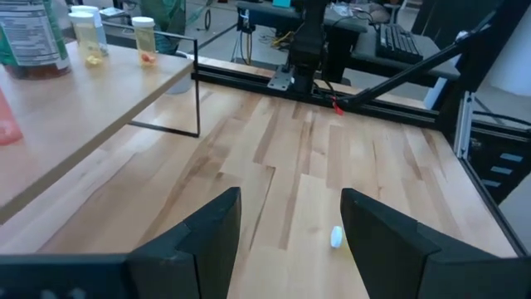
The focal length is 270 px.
Is a rightward move in the image the correct choice for getting from the white cap located at (144, 22) to the pink bottle located at (10, 129)? no
From the viewpoint of someone standing in front of the camera but facing away from the lens, on which side, right or left, does the pink bottle located at (10, 129) sit relative to the white cap located at (144, 22)? left
